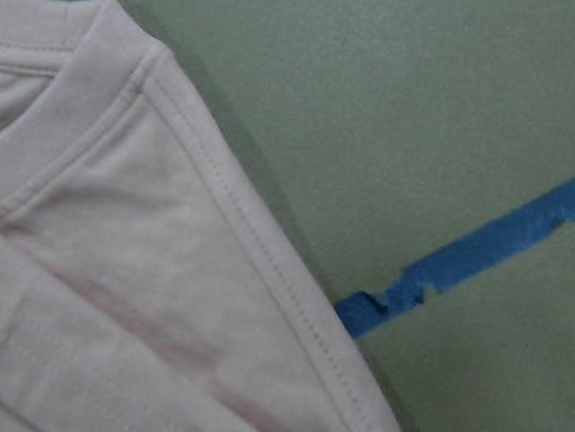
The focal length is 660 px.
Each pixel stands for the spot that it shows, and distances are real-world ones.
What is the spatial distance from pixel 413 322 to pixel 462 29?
7.9 centimetres

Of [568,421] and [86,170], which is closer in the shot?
[568,421]

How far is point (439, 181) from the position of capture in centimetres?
17.2

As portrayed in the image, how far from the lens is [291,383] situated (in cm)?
16.5

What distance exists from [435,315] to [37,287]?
103mm

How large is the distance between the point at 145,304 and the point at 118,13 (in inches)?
3.24

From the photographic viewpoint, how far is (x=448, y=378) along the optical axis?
0.164m

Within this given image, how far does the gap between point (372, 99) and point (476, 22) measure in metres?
0.035

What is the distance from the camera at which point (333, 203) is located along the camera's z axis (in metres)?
0.173

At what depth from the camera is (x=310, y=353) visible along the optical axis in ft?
0.543

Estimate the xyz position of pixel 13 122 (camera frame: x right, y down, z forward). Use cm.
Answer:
(-7.7, -2.6, 18.5)

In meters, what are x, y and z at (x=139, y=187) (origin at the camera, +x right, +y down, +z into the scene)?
(-0.040, -0.008, 0.178)

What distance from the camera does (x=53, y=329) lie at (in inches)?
6.81

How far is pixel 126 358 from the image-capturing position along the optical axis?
0.554 feet

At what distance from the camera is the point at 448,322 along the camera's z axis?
16.6 cm

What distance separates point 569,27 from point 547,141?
1.26 inches

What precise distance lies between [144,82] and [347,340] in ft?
0.292

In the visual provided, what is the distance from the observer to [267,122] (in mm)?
179

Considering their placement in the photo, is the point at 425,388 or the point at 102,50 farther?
the point at 102,50

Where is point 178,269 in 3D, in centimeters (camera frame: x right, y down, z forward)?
(-2.9, 1.4, 17.4)
